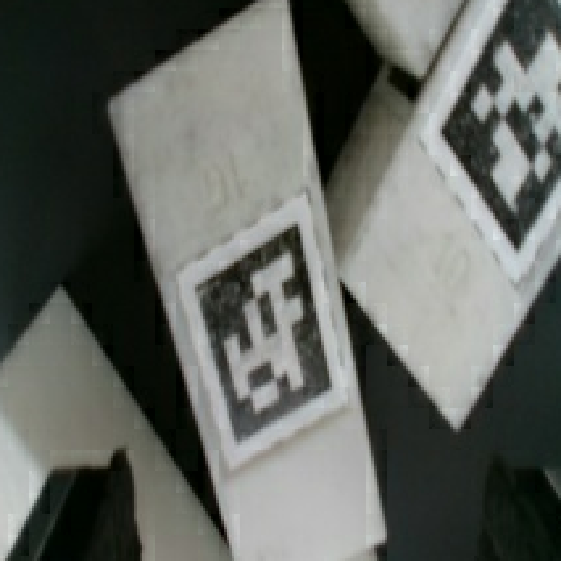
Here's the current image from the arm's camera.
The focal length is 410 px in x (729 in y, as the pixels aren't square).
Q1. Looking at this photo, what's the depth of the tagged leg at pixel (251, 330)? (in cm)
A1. Approximately 7.6 cm.

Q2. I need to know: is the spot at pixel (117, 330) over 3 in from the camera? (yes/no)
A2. Yes.

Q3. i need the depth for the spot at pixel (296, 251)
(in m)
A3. Approximately 0.073 m.

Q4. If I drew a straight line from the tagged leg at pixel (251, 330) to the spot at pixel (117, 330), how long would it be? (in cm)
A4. Approximately 4.8 cm.

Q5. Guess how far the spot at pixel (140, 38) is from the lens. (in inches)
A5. Approximately 3.7 in.

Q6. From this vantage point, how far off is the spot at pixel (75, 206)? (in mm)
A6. Approximately 100 mm.

